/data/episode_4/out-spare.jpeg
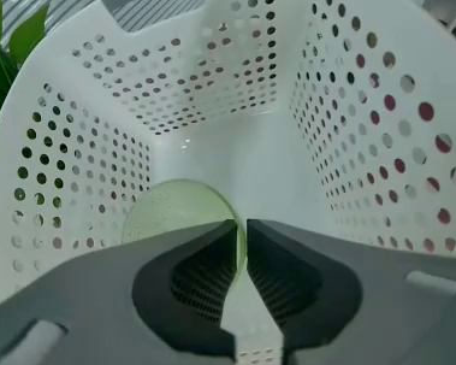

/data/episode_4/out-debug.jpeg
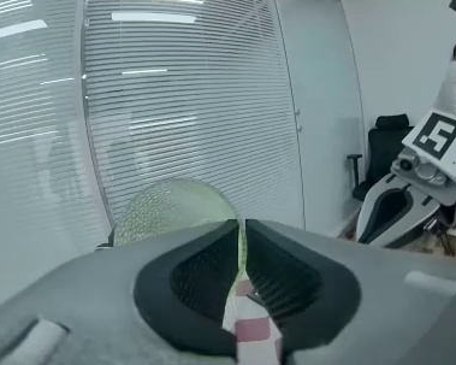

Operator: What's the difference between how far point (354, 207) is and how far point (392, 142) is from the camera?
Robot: Approx. 12.6 in.
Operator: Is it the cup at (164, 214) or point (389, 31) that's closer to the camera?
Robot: The cup at (164, 214).
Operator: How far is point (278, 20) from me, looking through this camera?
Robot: Approx. 32.3 in.
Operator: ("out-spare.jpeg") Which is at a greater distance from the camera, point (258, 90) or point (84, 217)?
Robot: Point (258, 90).
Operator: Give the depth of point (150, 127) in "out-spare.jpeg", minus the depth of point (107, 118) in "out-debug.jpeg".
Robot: -13.9 in.
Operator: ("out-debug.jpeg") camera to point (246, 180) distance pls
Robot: Approx. 37.5 in.
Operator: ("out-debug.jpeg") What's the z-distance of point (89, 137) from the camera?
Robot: Approx. 22.8 in.
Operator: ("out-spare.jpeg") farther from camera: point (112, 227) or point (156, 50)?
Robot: Point (112, 227).
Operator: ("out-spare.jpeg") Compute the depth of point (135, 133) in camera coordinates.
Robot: Approx. 9.4 in.
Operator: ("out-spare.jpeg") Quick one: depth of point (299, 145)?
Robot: Approx. 9.2 in.
